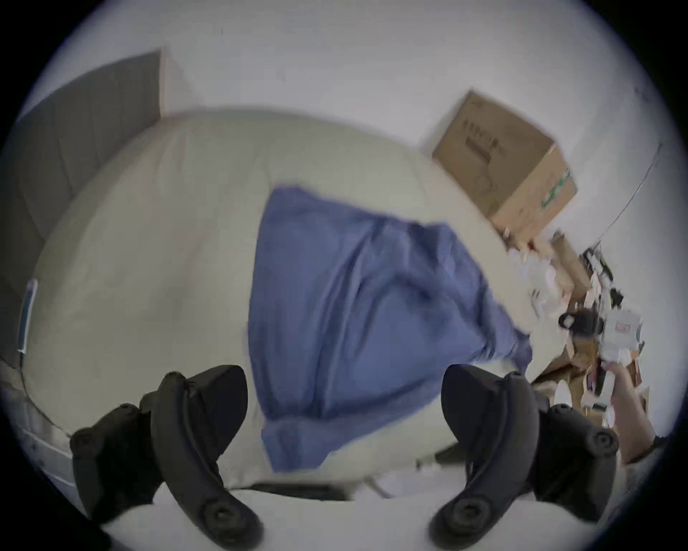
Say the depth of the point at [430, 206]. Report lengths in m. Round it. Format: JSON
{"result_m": 0.52}

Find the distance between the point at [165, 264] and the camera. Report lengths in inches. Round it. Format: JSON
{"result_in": 8}

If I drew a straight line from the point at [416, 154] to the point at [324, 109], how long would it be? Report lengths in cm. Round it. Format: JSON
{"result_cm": 49}

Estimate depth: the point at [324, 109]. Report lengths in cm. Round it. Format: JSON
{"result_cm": 77}

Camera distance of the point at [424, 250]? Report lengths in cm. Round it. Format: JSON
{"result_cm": 38}

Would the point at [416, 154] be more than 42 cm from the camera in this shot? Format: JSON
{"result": true}

